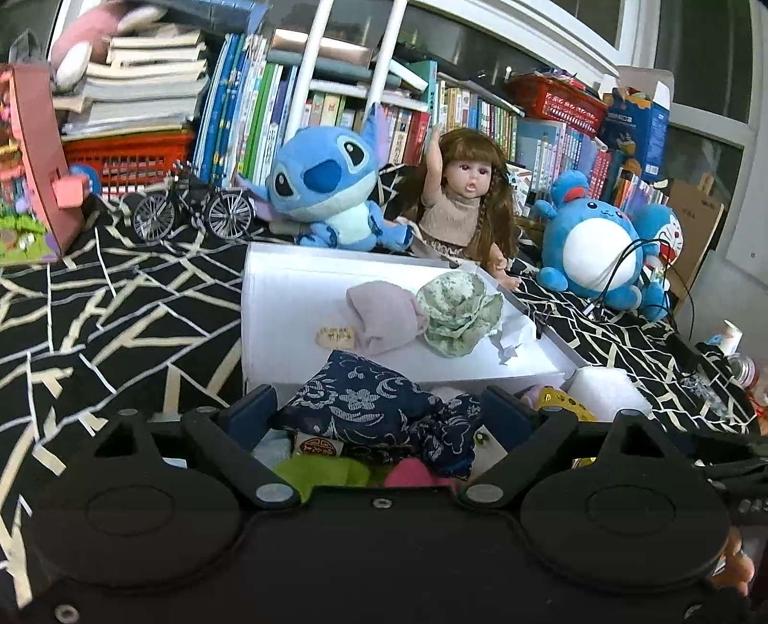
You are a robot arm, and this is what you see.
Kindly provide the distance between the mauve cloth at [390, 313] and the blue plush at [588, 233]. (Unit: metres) About 0.437 metres, straight-line.
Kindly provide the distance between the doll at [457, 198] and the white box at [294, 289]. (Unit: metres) About 0.285 metres, straight-line.
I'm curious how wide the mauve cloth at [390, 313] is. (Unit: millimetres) Best guess: 51 millimetres.
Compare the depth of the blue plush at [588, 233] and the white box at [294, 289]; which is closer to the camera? The white box is in front.
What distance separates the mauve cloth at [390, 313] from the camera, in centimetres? The camera is 28.2 centimetres from the mauve cloth at [390, 313].
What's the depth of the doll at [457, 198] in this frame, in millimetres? About 503 millimetres.
